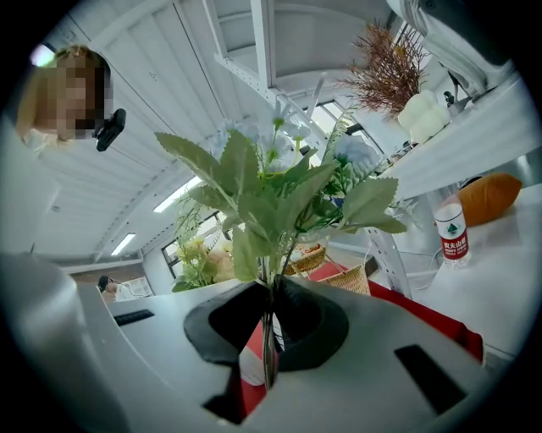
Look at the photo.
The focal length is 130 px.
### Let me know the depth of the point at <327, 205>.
Close to 9.7 cm.

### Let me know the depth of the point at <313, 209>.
Close to 9.7 cm.

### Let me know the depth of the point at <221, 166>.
Close to 8.6 cm.

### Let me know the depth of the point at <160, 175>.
Close to 179.5 cm.

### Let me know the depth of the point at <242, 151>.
Close to 8.7 cm.

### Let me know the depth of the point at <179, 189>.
Close to 203.5 cm.

